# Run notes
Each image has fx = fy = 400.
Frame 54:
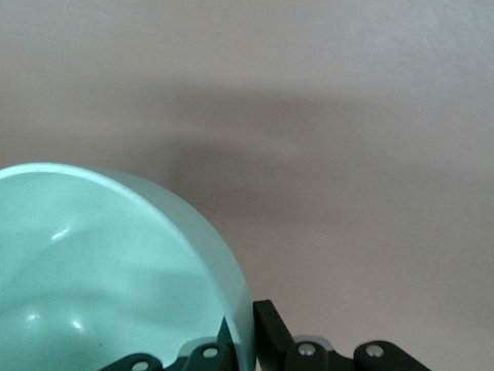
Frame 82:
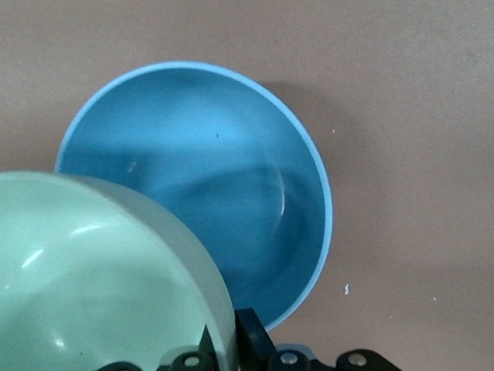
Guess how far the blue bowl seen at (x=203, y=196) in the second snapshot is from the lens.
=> It's roughly 227 millimeters from the lens.
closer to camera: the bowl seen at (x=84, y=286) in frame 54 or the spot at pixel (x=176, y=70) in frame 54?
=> I'd say the bowl seen at (x=84, y=286) in frame 54.
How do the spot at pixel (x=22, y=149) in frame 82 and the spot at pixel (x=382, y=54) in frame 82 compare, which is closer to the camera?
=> Looks like the spot at pixel (x=382, y=54) in frame 82.
